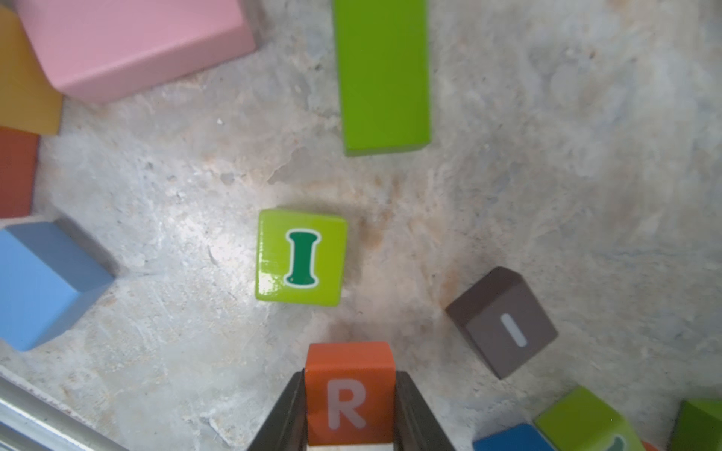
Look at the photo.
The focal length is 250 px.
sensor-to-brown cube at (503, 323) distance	0.097 meters.
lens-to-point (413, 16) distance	0.080 meters.
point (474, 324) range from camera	0.097 meters.
